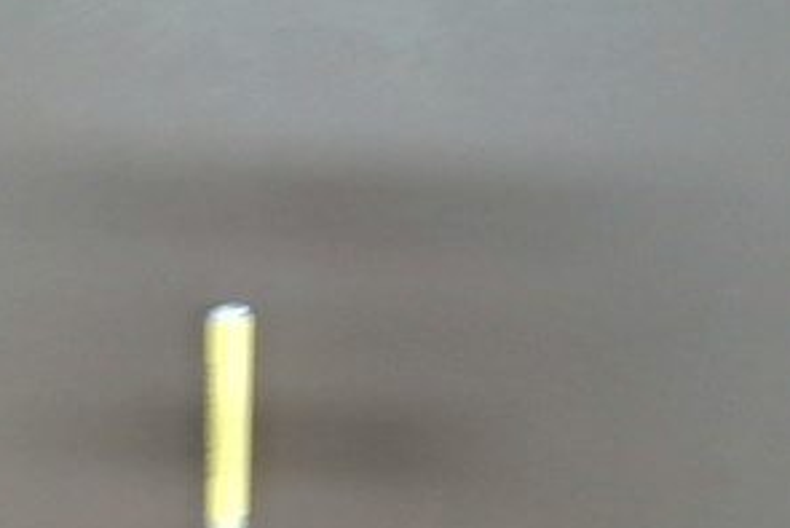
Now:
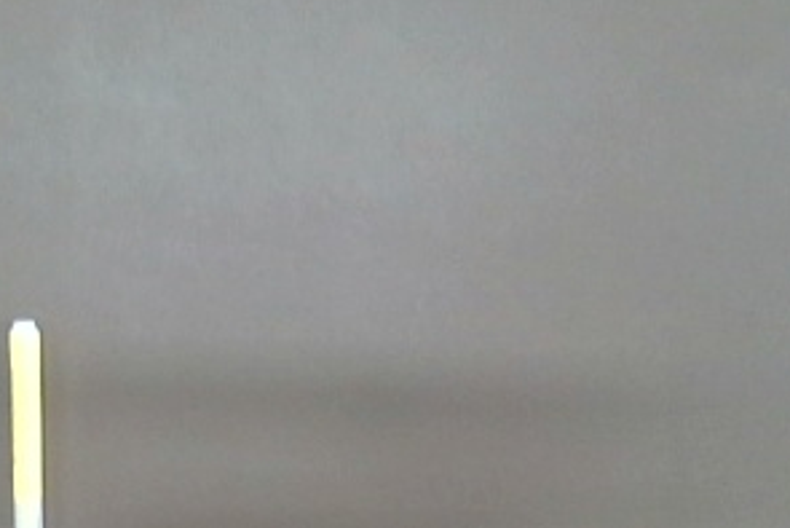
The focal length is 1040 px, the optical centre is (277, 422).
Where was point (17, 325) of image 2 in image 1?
[224, 312]
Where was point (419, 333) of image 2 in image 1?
[720, 331]
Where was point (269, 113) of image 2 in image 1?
[556, 45]
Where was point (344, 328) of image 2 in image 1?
[626, 322]
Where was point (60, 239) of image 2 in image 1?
[276, 204]
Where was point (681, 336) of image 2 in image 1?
out of view
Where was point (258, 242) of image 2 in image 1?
[528, 212]
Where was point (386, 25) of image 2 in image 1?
out of view
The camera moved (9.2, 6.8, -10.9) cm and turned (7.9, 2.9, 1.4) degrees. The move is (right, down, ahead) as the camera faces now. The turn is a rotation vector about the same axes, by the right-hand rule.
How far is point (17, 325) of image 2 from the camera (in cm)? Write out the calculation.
Same point in image 1: (224, 312)
Lens distortion: small
Corrected for the turn = (224, 312) rotated by (-7.9, -2.9, -1.4) degrees = (170, 458)
Disparity in x = 170 − 17 = 153 px
Pixels from centre = 170 − 277 = -107 px
Depth = (focal length × move right − pixels from centre × move ahead) / disparity = (1040 × 9.2 − (-107) × (-10.9)) / 153 = (9568 − 1166.3) / 153 = 8401.7 / 153 = 54.9 cm
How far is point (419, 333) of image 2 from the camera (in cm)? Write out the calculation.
Same point in image 1: (720, 331)
Lens distortion: small
Corrected for the turn = (720, 331) rotated by (-7.9, -2.9, -1.4) degrees = (657, 465)
Disparity in x = 657 − 419 = 238 px
Pixels from centre = 657 − 277 = 380 px
Depth = (focal length × move right − pixels from centre × move ahead) / disparity = (1040 × 9.2 − 380 × (-10.9)) / 238 = (9568 − (-4142)) / 238 = 13710 / 238 = 57.6 cm
